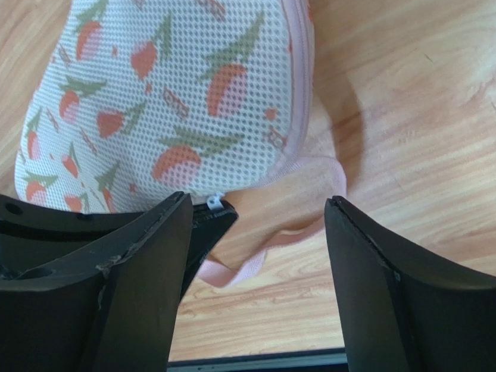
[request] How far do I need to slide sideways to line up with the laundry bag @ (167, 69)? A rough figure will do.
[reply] 5cm left.
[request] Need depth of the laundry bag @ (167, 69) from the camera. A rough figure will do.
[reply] 20cm.
